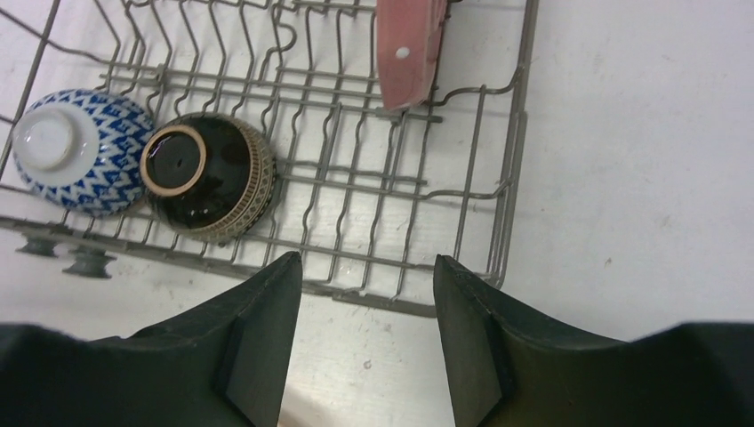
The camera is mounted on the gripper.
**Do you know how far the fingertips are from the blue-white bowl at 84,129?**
28.8 centimetres.

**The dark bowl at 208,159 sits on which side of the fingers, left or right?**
Left.

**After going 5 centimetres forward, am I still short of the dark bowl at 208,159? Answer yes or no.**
Yes.

